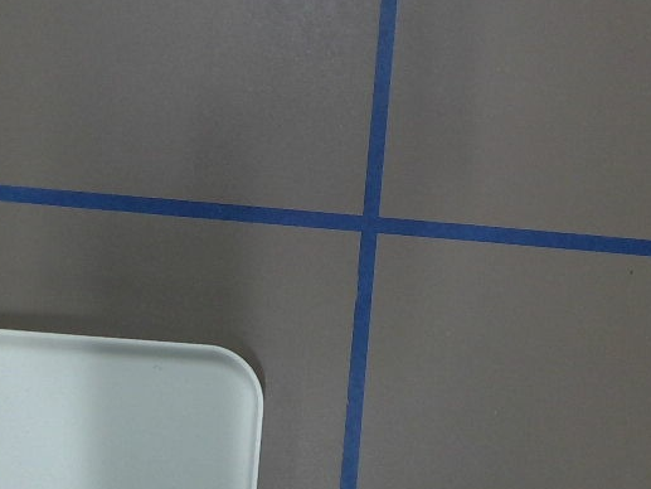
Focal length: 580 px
Question: Point (x=403, y=274) from point (x=98, y=63), distance? Give it in inches. Answer in a sentence.
Answer: My estimate is 9 inches.

Question: What depth would a depth sensor at the camera report for point (x=270, y=469)? Give it in inches. Tell me briefly.
Answer: Approximately 14 inches.

Question: Looking at this photo, what's the depth of point (x=403, y=274)? Give it in inches. Tell me briefly.
Answer: 14 inches.

Question: Estimate the camera's range to point (x=164, y=182). Give it in inches. Tell me briefly.
Answer: 14 inches from the camera.

Question: depth from camera for point (x=98, y=63)
Give it in inches. Tell me briefly.
Answer: Roughly 14 inches from the viewpoint.

Question: Estimate, in the real 3D scene, the distance from point (x=168, y=425) to point (x=78, y=298). Give it in inches. Tell me briefly.
Answer: Roughly 4 inches in a straight line.

Question: Find the depth of point (x=168, y=425). Give it in inches. Answer in a sentence.
Answer: It's about 14 inches away.

